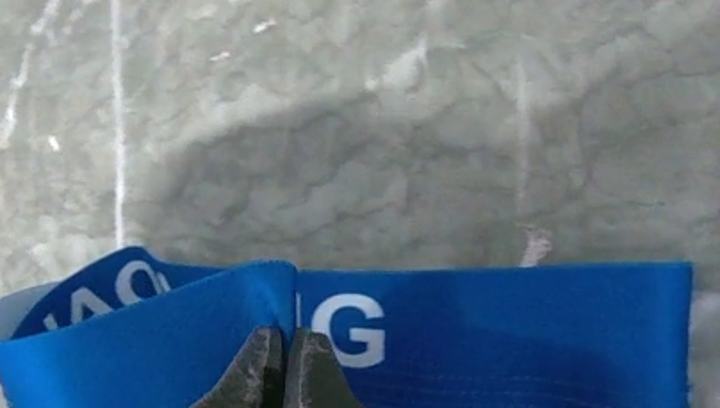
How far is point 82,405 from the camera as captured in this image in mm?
169

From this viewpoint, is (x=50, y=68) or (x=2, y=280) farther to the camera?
(x=2, y=280)

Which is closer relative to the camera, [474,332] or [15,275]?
[474,332]

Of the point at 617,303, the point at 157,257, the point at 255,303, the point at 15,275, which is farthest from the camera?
the point at 15,275

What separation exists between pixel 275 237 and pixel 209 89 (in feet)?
0.135

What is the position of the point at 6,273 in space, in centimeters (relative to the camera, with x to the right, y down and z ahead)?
(-13.7, 2.7, 29.2)

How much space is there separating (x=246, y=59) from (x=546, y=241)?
8.3 centimetres

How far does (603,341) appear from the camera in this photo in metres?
0.143

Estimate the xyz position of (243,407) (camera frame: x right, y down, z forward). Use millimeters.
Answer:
(-15, 27, 100)

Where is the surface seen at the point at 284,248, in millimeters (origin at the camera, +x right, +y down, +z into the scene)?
(-19, 11, 195)

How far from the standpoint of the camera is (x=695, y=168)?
0.432ft

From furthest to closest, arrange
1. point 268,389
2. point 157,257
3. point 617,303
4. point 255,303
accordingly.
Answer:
point 157,257 > point 255,303 > point 617,303 > point 268,389

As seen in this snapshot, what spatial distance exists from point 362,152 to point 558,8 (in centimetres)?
5.3

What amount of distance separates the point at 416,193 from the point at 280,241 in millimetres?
45

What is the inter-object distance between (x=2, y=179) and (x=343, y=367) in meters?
0.174

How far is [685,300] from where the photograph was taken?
13.6cm

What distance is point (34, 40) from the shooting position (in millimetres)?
238

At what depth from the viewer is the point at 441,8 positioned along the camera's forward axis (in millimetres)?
152

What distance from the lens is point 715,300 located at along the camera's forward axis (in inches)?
5.30

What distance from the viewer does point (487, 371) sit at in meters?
0.154

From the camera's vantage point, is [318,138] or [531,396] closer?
[531,396]

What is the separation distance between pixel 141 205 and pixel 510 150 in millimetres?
121

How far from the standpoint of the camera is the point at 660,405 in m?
0.140
